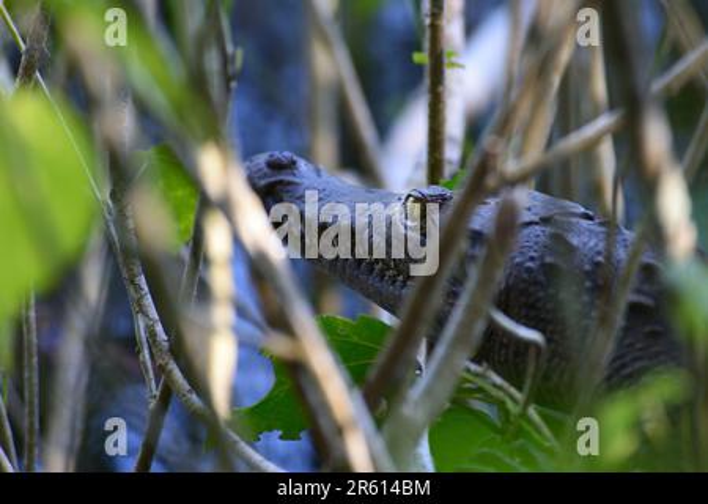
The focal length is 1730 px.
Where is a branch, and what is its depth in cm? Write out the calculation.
Location: (453, 342)
Edges: (397, 462), (519, 203)
Size in the image = sqrt((519 - 397)^2 + (462 - 203)^2) = 286 px
Physical size ≈ 20.1 cm
Depth = focal length * physical size / size in the image = 1730 * 20.1 / 286 = 121.6 cm
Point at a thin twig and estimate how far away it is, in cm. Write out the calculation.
Location: (165, 388)
Edges: (143, 470), (200, 196)
Size in the image = sqrt((200 - 143)^2 + (470 - 196)^2) = 280 px
Physical size ≈ 25.7 cm
Depth = focal length * physical size / size in the image = 1730 * 25.7 / 280 = 158.8 cm
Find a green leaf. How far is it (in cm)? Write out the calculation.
Location: (283, 391)
Edges: (244, 435), (379, 320)
Size in the image = sqrt((379 - 244)^2 + (435 - 320)^2) = 177 px
Physical size ≈ 17.3 cm
Depth = focal length * physical size / size in the image = 1730 * 17.3 / 177 = 169.1 cm
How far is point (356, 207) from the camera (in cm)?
163.9
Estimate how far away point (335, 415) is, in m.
1.192
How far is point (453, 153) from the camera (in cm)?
238.9
